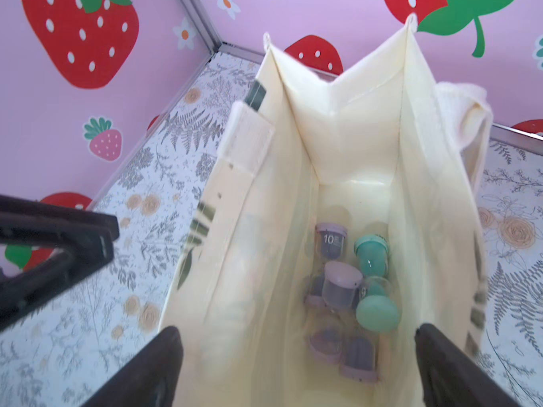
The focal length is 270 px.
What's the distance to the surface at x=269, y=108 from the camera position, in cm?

19.1 cm

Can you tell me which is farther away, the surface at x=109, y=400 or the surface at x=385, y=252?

the surface at x=385, y=252

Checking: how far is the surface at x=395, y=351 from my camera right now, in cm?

28.0 cm

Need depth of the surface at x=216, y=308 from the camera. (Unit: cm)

18.5 cm

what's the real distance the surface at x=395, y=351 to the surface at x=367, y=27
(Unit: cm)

41.5 cm

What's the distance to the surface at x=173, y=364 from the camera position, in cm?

9.7 cm

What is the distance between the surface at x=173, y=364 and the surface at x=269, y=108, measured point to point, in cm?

15.2 cm

